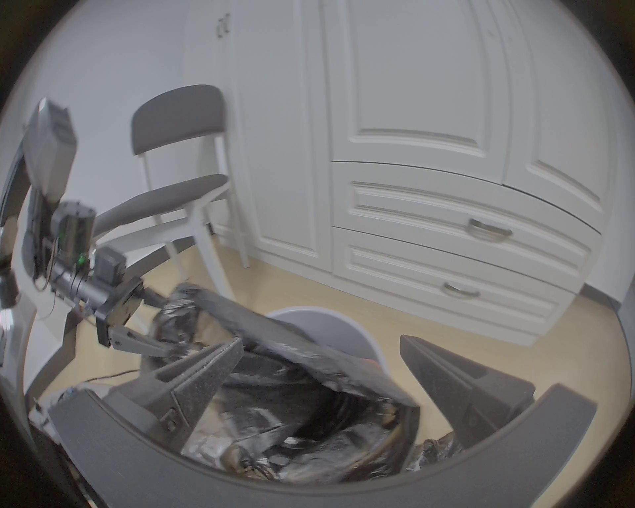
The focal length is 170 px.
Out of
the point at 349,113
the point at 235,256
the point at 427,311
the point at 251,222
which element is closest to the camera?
the point at 349,113

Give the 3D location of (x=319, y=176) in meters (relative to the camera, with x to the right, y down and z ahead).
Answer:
(0.006, -0.210, 0.441)

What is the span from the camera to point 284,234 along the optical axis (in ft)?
2.060

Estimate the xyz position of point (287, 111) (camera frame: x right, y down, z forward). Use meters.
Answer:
(-0.082, -0.388, 0.380)

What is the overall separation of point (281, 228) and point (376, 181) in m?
0.375

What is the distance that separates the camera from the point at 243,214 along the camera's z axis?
2.304 ft

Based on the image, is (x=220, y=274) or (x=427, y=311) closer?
(x=220, y=274)

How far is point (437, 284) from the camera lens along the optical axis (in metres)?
0.412

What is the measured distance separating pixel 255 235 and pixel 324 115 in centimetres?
54.2

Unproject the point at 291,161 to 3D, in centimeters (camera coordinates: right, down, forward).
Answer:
(-7.5, -26.9, 45.9)

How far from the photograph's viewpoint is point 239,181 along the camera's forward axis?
2.015 ft

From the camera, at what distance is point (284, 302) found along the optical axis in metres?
0.607

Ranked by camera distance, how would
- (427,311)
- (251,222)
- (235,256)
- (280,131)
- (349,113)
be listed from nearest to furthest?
(349,113) < (280,131) < (427,311) < (251,222) < (235,256)

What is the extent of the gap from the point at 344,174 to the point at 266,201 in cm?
31.5

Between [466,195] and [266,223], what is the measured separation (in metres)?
0.636

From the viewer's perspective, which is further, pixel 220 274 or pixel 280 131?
pixel 280 131

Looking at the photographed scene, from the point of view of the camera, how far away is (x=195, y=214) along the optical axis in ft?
0.930

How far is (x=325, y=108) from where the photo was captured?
33.5 centimetres

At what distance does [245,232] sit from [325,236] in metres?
0.431

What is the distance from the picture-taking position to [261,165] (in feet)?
1.711

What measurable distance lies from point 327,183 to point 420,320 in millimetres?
515

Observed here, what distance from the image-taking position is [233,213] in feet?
2.086
